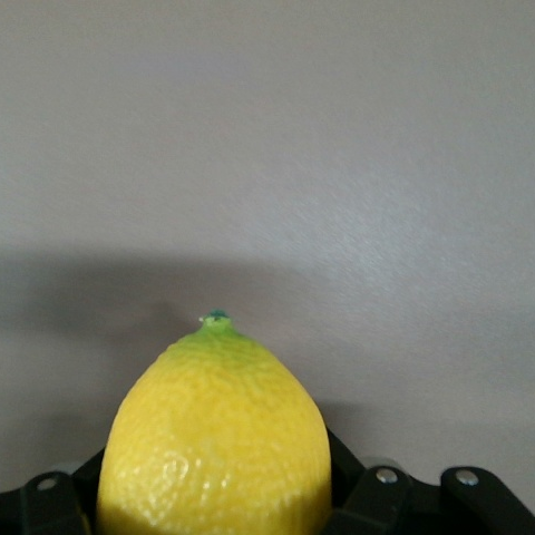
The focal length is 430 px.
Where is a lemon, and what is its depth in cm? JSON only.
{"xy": [217, 450], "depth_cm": 9.1}
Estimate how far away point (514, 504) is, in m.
0.092
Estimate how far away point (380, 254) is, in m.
0.174
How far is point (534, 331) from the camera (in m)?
0.175
